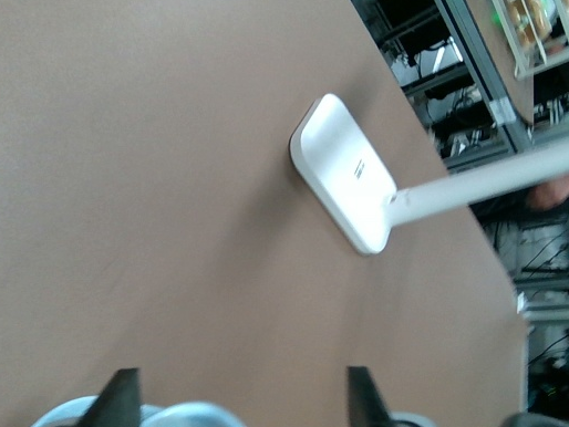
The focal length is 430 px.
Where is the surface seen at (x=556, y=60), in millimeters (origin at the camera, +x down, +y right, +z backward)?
(-439, 778, -1251)

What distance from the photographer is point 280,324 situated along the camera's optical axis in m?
0.365

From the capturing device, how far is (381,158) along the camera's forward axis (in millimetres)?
567

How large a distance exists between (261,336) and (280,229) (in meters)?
0.098

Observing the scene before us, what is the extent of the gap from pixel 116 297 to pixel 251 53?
0.269m

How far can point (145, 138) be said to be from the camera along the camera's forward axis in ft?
1.011

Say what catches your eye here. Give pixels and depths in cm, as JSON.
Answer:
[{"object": "white flat-footed lamp stand", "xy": [341, 173], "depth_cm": 45.6}]

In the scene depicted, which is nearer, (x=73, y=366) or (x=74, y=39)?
(x=73, y=366)

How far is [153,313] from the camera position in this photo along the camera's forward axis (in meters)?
0.282

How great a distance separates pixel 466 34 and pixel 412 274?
2.796 feet

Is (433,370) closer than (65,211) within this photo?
No

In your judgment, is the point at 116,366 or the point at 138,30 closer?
the point at 116,366

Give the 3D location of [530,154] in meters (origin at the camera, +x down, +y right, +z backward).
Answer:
(-0.053, 0.221, -0.390)

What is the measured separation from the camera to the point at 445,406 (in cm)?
54.9

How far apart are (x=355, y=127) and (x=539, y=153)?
192mm

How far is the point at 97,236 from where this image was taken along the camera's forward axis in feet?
0.873

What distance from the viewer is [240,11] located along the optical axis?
16.56 inches

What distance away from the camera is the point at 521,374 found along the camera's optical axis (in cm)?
78.7
